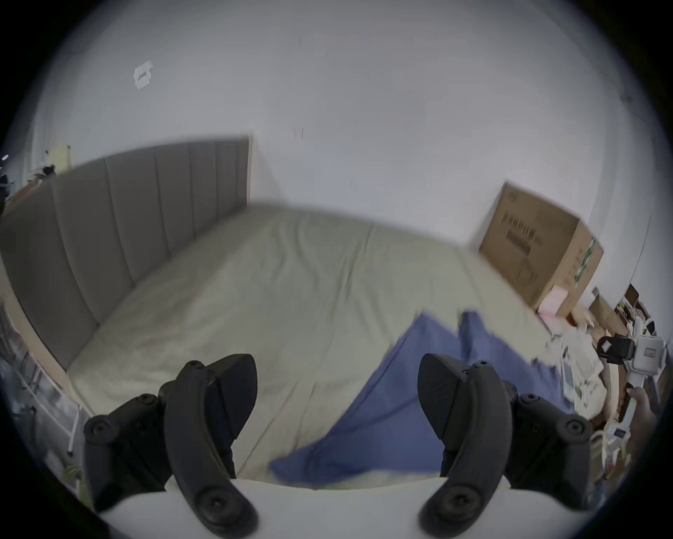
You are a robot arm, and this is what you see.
Looking at this photo, what's the depth of the point at (338, 150)?
A. 906 millimetres
B. 1629 millimetres
=> A. 906 millimetres
How far from the camera would you say the point at (225, 134) is?
A. 849 millimetres
B. 1705 millimetres
C. 3421 millimetres
=> A. 849 millimetres
What is the depth value of the point at (261, 411)?
A. 89 millimetres
B. 407 millimetres
C. 147 millimetres
D. 245 millimetres
=> D. 245 millimetres
Who's closer to the camera, the point at (272, 199) or the point at (409, 335)?
A. the point at (409, 335)
B. the point at (272, 199)
=> A. the point at (409, 335)
If you measured from the camera, would the point at (351, 135) or the point at (257, 284) be closer?
A. the point at (257, 284)
B. the point at (351, 135)
=> A. the point at (257, 284)
From the point at (261, 411), how far is the point at (351, 135)?
A. 444 millimetres
B. 1745 millimetres
C. 1106 millimetres
D. 701 millimetres
=> C. 1106 millimetres
